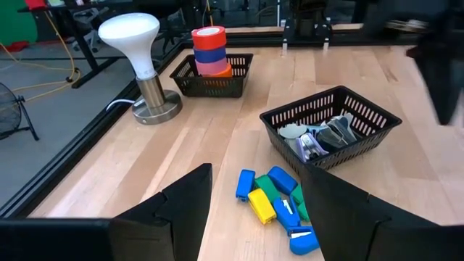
Q: If the photo is flipped horizontally, on which side of the lamp would the tape appear: right or left?
1: left
2: right
A: 1
Q: Swinging the camera to the right, is the lamp lost from view later or earlier than the middle of the current shot?
1: earlier
2: later
A: 1
